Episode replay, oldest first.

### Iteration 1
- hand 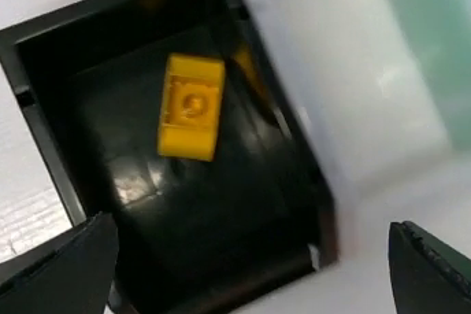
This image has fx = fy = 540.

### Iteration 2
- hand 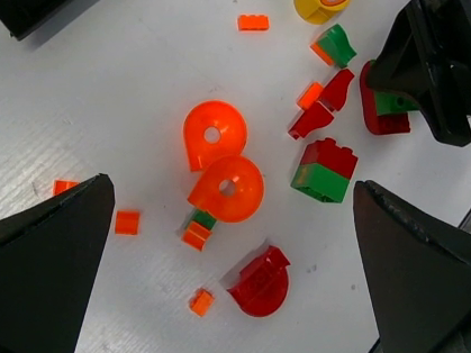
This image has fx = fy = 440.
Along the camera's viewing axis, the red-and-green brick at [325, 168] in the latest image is 33.1 centimeters out.
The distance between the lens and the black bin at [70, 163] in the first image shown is 25.6 centimeters.
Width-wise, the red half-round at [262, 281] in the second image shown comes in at 4.8 centimeters.
